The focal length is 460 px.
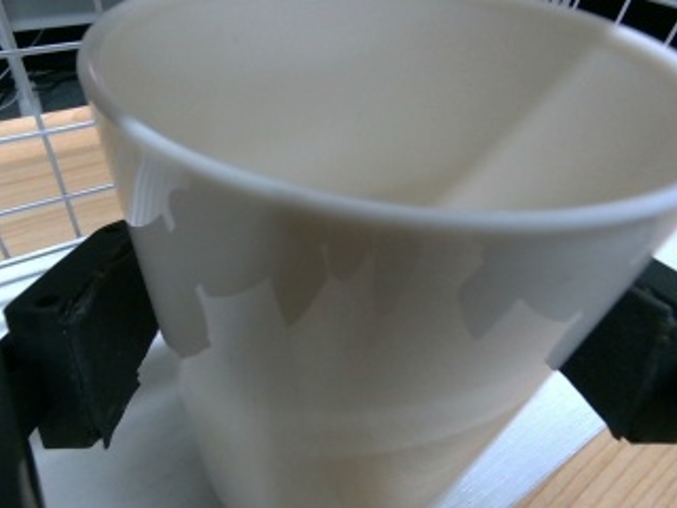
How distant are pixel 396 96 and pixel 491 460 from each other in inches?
3.90

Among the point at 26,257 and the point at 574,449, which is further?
the point at 26,257

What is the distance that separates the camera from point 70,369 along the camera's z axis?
0.07 m

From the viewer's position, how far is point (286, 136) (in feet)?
0.36

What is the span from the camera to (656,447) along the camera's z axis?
0.501 feet

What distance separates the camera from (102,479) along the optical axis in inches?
4.32

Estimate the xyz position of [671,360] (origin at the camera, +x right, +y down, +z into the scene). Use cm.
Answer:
(5.0, 1.6, 7.1)

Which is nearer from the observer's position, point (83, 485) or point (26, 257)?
point (83, 485)

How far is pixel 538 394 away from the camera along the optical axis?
0.14m

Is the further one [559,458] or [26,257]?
[26,257]

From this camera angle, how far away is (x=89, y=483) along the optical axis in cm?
10.9

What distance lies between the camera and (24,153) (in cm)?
23.2

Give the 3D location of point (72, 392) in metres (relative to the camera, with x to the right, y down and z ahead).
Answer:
(-0.040, 0.021, 0.067)

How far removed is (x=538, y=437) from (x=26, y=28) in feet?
6.22

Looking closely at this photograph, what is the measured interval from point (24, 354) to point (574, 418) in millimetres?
141

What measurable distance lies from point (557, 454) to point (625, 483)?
0.105ft

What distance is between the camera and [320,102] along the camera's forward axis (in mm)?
111
